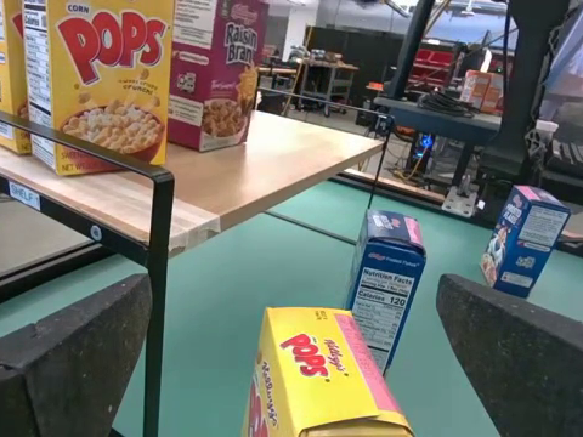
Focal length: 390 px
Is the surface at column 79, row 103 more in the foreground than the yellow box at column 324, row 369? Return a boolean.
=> False
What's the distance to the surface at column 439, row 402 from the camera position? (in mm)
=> Depth: 321 millimetres.
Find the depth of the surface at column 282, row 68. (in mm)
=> It's about 4595 millimetres away.
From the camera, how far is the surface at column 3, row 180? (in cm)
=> Maybe 20.8 centimetres.
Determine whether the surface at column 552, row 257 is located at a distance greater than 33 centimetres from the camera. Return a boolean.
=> True
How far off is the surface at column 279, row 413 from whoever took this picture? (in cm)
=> Roughly 14.4 centimetres from the viewpoint.
